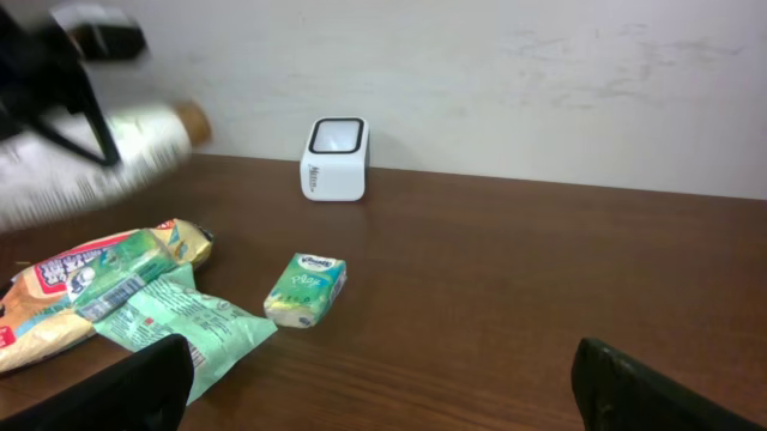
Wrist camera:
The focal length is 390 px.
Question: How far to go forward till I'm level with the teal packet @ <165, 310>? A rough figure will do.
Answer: ~17 cm

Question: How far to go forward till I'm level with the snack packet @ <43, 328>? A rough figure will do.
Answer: ~16 cm

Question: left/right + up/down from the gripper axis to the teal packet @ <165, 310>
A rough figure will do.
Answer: left: 17 cm, down: 12 cm

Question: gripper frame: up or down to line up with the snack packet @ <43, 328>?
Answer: down

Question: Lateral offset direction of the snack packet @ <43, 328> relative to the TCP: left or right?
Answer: left

